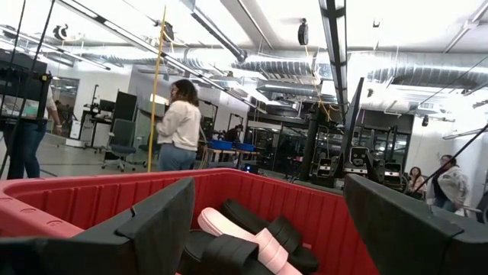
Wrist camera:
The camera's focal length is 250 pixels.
the bin at pixel 55,206 offset above or below gripper aim (wrist camera)	11.2 centimeters down
